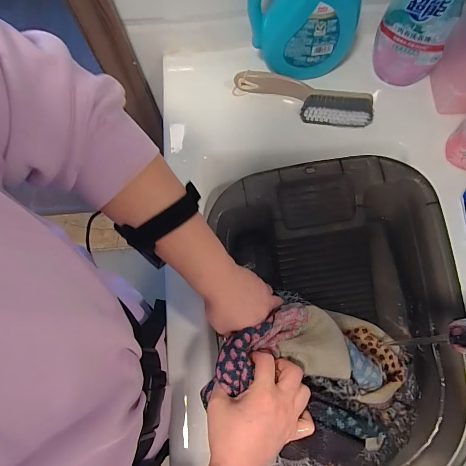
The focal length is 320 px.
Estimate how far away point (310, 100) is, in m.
0.47
